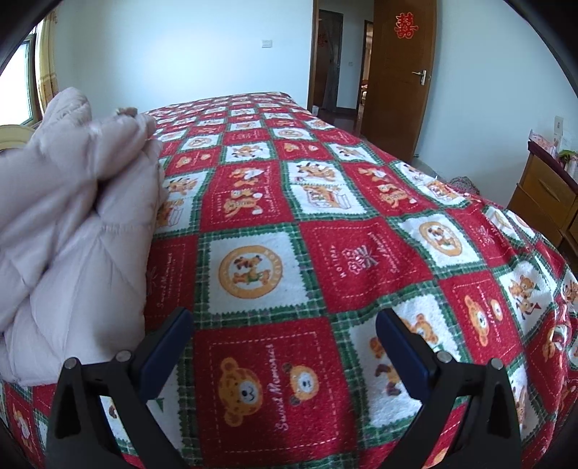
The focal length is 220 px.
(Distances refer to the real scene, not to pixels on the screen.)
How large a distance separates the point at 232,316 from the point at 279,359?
45 millimetres

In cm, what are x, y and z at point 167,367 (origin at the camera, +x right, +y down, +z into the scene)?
(-4.8, 5.1, 7.3)

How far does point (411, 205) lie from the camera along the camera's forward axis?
9.22 inches

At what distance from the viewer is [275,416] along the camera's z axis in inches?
3.90

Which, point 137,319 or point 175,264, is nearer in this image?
point 137,319

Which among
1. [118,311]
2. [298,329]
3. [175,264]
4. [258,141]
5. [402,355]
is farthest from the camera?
[258,141]

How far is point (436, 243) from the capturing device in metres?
0.174

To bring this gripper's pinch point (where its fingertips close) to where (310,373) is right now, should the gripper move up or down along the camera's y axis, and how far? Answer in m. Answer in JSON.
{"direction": "down", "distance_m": 0.042}

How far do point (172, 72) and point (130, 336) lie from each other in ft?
7.596

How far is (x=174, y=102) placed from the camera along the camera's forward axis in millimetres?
1611

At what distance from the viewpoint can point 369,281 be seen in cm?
16.3

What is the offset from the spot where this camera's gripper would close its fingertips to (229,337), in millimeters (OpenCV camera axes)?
(-36, 24, 6)

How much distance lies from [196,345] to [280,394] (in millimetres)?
63

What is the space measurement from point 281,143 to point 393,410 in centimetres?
40.6

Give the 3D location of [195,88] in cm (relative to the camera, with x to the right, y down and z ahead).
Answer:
(-82.4, -148.8, 157.9)

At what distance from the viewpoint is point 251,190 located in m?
0.253

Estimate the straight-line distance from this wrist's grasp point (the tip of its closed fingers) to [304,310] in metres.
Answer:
0.026

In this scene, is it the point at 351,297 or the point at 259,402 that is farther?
the point at 351,297

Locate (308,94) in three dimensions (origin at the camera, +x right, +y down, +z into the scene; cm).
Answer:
(26.0, -154.9, 186.2)

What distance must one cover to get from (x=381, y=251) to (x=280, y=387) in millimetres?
136

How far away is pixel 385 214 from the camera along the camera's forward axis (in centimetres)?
22.5

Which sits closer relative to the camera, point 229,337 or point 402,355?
point 402,355

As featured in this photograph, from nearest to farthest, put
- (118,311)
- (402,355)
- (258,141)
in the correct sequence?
1. (402,355)
2. (118,311)
3. (258,141)

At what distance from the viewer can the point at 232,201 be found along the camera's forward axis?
0.241 metres

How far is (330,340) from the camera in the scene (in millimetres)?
133

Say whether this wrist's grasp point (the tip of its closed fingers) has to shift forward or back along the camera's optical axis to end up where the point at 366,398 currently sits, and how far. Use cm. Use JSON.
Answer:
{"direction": "back", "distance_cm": 3.1}

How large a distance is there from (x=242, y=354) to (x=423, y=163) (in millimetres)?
2174
